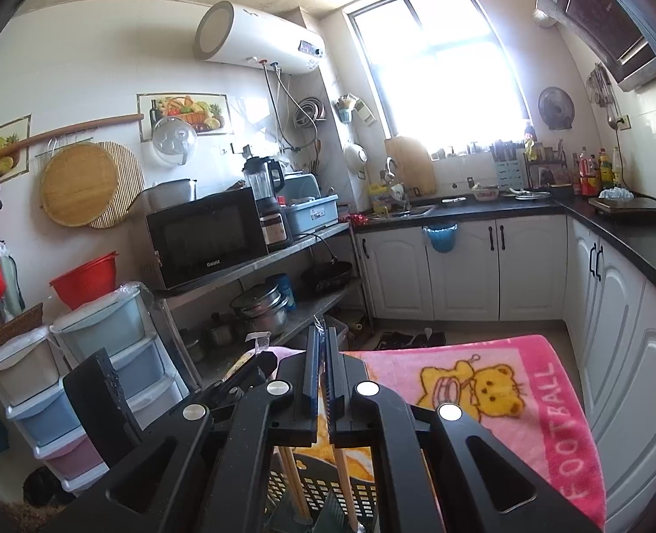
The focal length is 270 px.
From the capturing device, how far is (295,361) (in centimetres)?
10.1

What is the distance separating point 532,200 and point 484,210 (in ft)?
1.09

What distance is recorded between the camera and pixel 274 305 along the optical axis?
1088 millimetres

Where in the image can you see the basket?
(319, 501)

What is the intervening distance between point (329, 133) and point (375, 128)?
0.39 meters

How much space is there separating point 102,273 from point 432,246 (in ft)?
4.87

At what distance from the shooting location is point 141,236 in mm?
778

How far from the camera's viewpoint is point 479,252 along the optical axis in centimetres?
123.4

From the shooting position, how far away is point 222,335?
1112mm

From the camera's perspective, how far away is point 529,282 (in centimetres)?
111.1

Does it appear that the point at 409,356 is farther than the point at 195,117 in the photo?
No

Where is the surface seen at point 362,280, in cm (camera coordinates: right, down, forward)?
(21.8, 8.6, 166.8)

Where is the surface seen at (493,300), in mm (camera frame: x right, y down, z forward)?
(917, 183, 1264)

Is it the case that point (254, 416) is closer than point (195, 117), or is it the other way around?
point (254, 416)

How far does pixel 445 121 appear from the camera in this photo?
64.17 inches

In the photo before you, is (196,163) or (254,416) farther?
(196,163)

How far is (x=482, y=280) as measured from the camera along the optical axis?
127.2 cm

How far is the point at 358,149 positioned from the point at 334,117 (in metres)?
0.29
